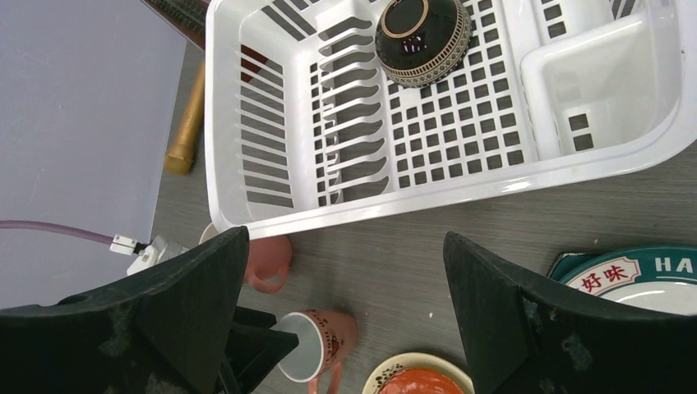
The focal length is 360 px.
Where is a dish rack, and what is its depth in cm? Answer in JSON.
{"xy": [371, 158], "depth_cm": 43.4}
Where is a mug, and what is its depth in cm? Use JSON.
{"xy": [325, 328], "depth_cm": 36.6}
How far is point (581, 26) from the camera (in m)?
0.338
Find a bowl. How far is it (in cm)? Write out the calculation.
Location: (424, 26)
Opposite edges: (376, 43), (468, 43)
Span in pixels = 468 - 376 = 92 px
Real span ~ 10.0 cm
Distance = focal length * real span / span in pixels = 360 * 10.0 / 92 = 39.1 cm
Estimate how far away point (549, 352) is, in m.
0.071
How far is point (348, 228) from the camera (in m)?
0.457
